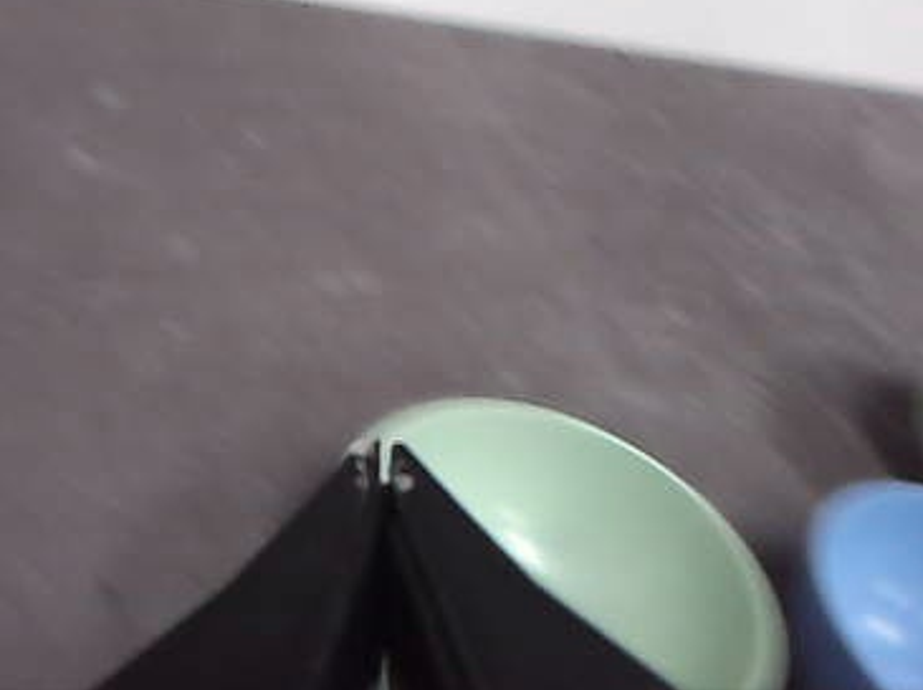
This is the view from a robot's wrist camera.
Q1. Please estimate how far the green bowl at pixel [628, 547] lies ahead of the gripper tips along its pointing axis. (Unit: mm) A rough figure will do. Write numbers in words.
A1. two hundred twenty-four millimetres

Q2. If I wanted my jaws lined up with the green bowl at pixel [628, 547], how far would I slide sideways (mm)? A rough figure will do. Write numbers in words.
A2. right: eighty-six millimetres

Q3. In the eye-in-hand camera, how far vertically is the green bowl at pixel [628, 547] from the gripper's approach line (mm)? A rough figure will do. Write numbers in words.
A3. down: one hundred sixty-five millimetres

